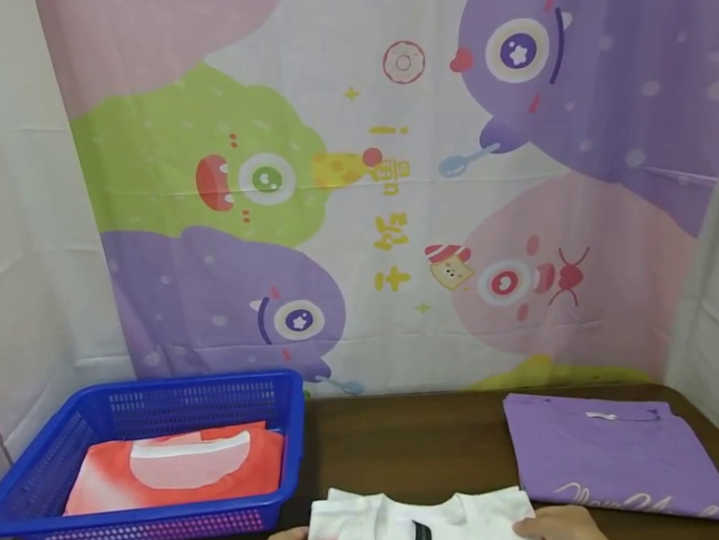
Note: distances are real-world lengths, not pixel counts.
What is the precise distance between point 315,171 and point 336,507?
1.571 ft

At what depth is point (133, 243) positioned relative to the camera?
0.73 metres

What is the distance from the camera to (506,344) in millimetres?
822

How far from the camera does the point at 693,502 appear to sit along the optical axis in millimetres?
570

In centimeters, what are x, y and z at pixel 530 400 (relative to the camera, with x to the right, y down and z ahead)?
(28.2, 23.8, 76.2)

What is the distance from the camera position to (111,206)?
71.6 cm

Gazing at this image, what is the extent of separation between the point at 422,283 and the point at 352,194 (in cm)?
20.1

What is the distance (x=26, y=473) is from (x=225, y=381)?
26.9 cm

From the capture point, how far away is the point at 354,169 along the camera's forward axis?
0.67m

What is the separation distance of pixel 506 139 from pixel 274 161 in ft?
1.08

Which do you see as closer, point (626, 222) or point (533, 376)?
point (626, 222)

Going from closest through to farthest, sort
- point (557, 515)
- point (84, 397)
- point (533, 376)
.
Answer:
point (557, 515) → point (84, 397) → point (533, 376)

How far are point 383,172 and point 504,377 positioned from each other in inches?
18.82

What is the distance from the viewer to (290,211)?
2.299ft

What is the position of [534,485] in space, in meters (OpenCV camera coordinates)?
(0.232, 0.314, 0.612)

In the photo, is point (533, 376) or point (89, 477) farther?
point (533, 376)

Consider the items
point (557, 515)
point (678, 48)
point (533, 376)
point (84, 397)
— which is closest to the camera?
point (557, 515)

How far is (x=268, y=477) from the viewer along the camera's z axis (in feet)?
2.13

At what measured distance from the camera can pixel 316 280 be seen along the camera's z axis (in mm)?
753

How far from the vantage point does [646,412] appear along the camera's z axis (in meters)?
0.74

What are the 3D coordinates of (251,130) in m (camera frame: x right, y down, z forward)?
(-0.147, -0.212, 0.644)

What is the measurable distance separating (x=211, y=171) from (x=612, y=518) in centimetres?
74.6

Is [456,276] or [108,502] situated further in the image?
[456,276]
